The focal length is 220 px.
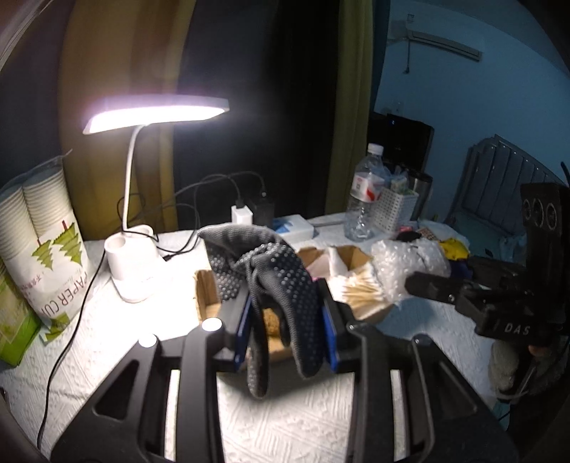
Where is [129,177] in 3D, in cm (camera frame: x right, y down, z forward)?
(-22.1, -7.6, 25.0)

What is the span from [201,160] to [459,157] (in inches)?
84.68

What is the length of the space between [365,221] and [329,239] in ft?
0.31

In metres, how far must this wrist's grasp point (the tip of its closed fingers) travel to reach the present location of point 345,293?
0.17

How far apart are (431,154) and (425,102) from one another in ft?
1.72

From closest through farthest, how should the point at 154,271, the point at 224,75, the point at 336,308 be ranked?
the point at 336,308, the point at 154,271, the point at 224,75

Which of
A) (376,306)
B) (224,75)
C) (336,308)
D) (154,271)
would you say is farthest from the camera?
(224,75)

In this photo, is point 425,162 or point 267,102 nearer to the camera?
point 267,102

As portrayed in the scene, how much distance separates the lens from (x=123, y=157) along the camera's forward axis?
0.35 metres

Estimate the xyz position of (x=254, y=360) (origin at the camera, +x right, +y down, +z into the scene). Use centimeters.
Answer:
(-1.4, 6.4, 9.3)

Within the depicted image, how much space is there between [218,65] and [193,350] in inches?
31.20

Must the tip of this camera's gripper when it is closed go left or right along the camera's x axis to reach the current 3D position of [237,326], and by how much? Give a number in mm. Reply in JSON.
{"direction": "left", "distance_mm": 18}

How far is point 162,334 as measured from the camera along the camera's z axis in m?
0.24

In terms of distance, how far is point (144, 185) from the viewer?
0.45m

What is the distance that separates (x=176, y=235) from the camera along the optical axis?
41.8 cm

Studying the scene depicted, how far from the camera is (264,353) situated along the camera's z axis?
0.10 m

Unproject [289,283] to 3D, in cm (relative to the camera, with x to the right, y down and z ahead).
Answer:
(0.3, 2.3, 9.5)

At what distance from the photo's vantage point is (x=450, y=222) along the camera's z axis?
5.244 ft

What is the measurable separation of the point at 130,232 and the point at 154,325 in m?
0.15

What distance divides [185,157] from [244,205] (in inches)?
12.87

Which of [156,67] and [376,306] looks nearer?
[376,306]

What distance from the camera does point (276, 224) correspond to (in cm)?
47.6

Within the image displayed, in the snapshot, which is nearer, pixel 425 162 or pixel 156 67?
pixel 156 67

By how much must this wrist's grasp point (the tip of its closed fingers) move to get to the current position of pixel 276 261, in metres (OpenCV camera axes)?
(-0.003, -0.020, -0.030)

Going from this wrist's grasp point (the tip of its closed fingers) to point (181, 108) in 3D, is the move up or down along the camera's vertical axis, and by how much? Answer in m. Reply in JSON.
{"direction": "up", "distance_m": 0.146}

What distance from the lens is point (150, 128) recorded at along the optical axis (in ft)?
1.25

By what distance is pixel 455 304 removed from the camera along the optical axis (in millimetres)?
110
